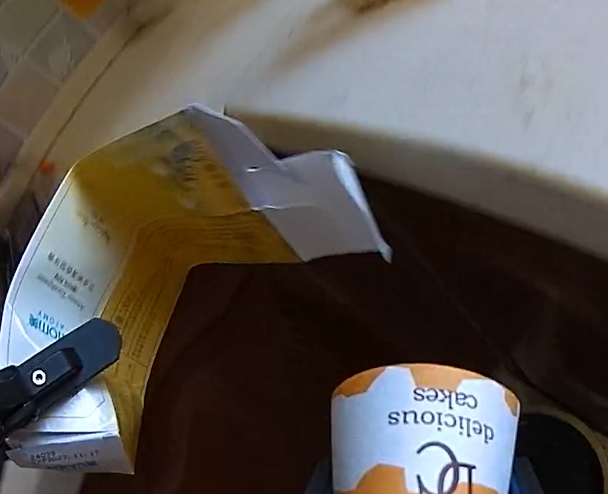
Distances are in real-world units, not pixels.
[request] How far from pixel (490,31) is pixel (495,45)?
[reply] Around 1.2 cm.
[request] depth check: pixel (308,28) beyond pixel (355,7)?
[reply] Yes.
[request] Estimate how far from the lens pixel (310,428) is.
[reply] Around 48.5 cm.
